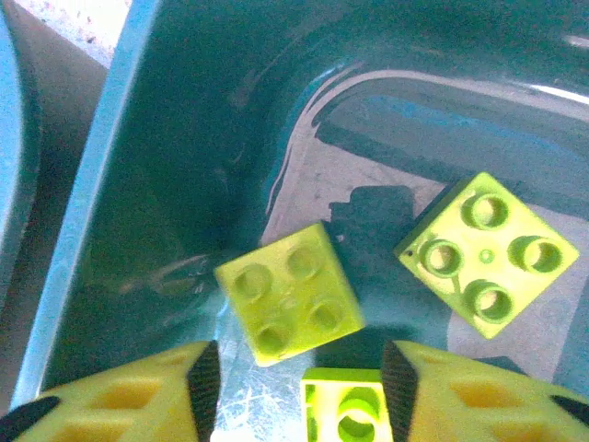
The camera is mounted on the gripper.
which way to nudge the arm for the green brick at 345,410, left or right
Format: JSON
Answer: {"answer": "right"}
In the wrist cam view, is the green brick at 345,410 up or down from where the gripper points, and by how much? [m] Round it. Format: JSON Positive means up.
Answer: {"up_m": -0.02}
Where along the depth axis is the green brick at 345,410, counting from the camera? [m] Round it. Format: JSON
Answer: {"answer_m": 0.10}
